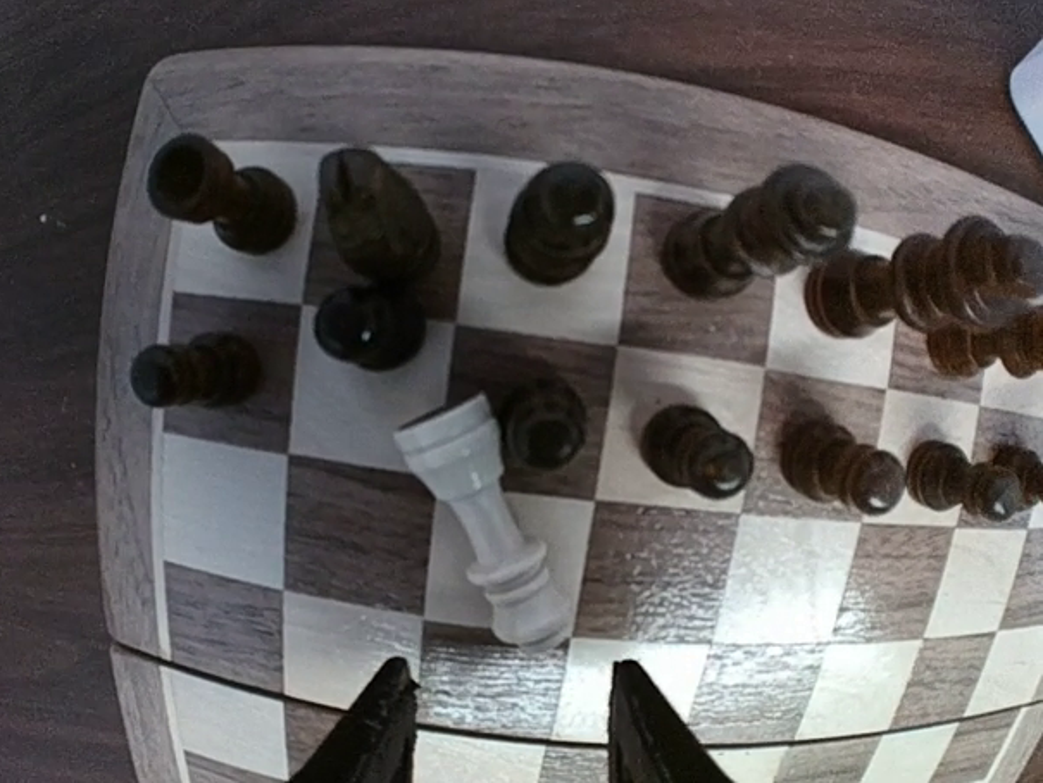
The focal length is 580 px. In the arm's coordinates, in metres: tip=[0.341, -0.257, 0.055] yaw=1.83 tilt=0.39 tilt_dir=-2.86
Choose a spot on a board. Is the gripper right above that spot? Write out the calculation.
Board: pixel (278, 559)
Going straight down, the gripper lands at: (515, 650)
Offset right in the picture ≈ -0.050 m
Offset up in the picture ≈ 0.015 m
Picture right, in the arm's axes = (cos(yaw), sin(yaw)) = (cos(1.83), sin(1.83)) = (-0.256, 0.967)
Picture up, in the arm's axes = (-sin(yaw), cos(yaw)) = (-0.967, -0.256)
Move = offset right × picture right + offset up × picture up = -0.050 × (-0.256, 0.967) + 0.015 × (-0.967, -0.256) = (-0.002, -0.052) m
New position = tip + move = (0.341, -0.257) + (-0.002, -0.052) = (0.339, -0.309) m
Length of the move = √((-0.002)² + (-0.052)²) = 0.052 m
Lined up (within 0.02 m)? 0.052 ≥ 0.02, so no
